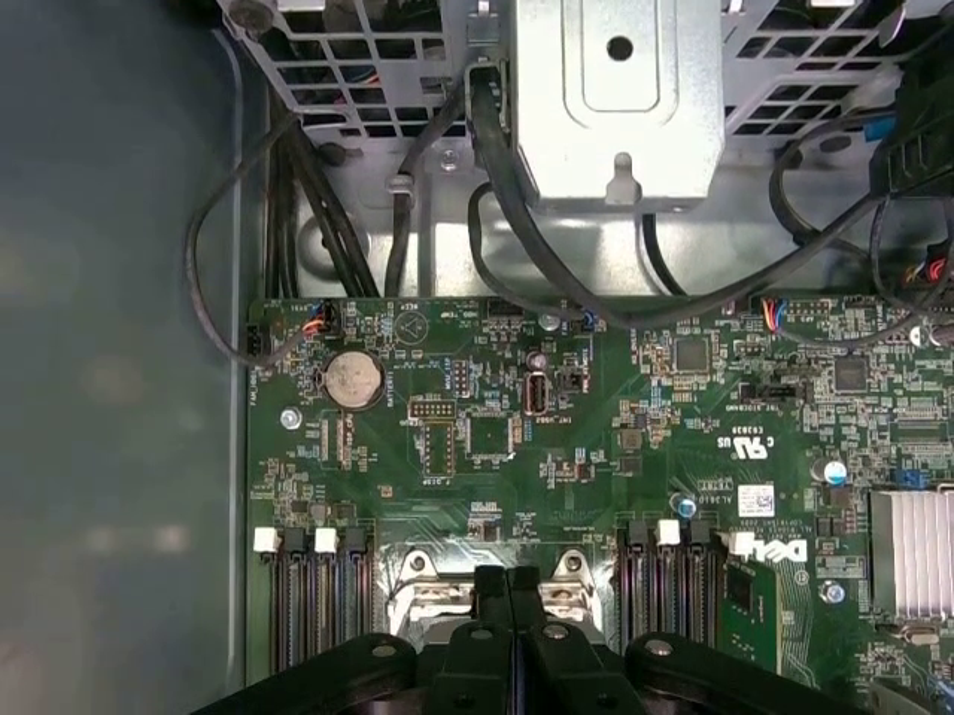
> Would a coin placed midway between the metal drive cage located at [619, 90] and the coin battery located at [354, 380] be on the right of the coin battery located at [354, 380] in the photo?
yes
> If the robot exchanged the positions of the coin battery located at [354, 380] and the metal drive cage located at [619, 90], would the metal drive cage located at [619, 90] appear on the right or left of the coin battery located at [354, 380]?
left
